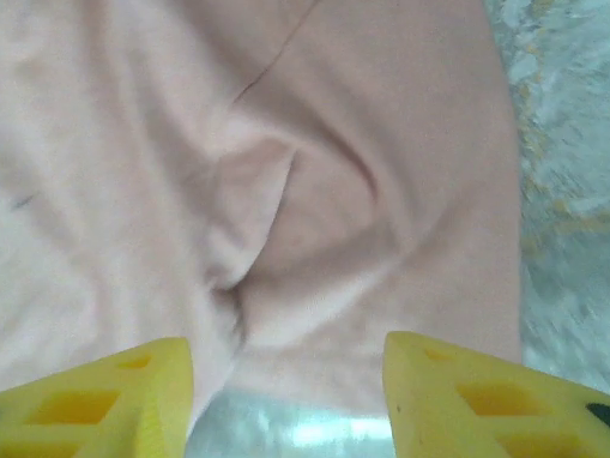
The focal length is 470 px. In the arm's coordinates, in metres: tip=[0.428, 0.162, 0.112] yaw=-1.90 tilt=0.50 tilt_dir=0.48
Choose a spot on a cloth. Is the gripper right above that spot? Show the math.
Cloth: pixel (211, 119)
Spot straight below the gripper: (376, 245)
Gap right in the image ≈ -0.068 m
Gap up in the image ≈ 0.051 m
Image right, in the arm's axes = (cos(yaw), sin(yaw)) = (cos(-1.90), sin(-1.90)) = (-0.323, -0.946)
Image up, in the arm's axes = (-sin(yaw), cos(yaw)) = (0.946, -0.323)
Move = gap right × image right + gap up × image up = -0.068 × (-0.323, -0.946) + 0.051 × (0.946, -0.323) = (0.070, 0.048) m
Target = tip + move = (0.428, 0.162) + (0.070, 0.048) = (0.498, 0.210) m
Distance to move = √(0.070² + 0.048²) = 0.085 m
Lined up (within 0.02 m)? 0.085 ≥ 0.02, so no
